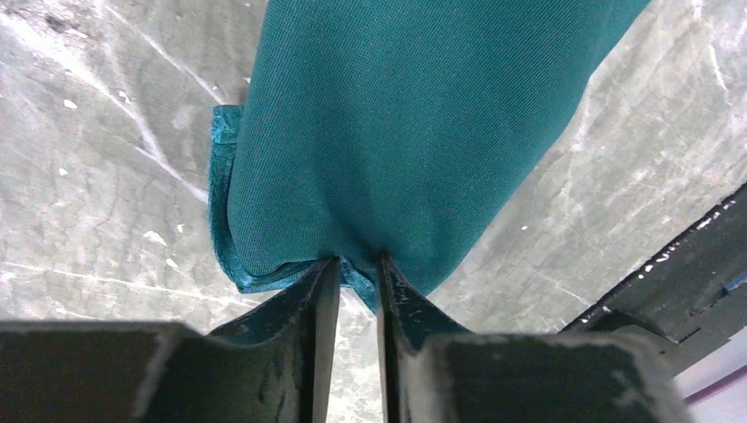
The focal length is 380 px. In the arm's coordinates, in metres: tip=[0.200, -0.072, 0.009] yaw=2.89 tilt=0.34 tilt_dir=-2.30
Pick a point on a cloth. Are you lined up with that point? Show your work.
Cloth: at (403, 116)
Going straight down, the gripper lands at: (357, 258)
Offset right in the image: about 0.014 m
Offset up in the image: about 0.058 m
Image right, in the arm's axes = (cos(yaw), sin(yaw)) = (cos(2.89), sin(2.89)) = (-0.969, 0.249)
Image up, in the arm's axes = (-sin(yaw), cos(yaw)) = (-0.249, -0.969)
Move = offset right * image right + offset up * image up = 0.014 * (-0.969, 0.249) + 0.058 * (-0.249, -0.969) = (-0.028, -0.053) m
Goal = tip + move = (0.200, -0.072) + (-0.028, -0.053) = (0.172, -0.125) m
Length of the move = sqrt((-0.028)^2 + (-0.053)^2) = 0.060 m
Lined up (within 0.02 m)? 0.060 >= 0.02, so no
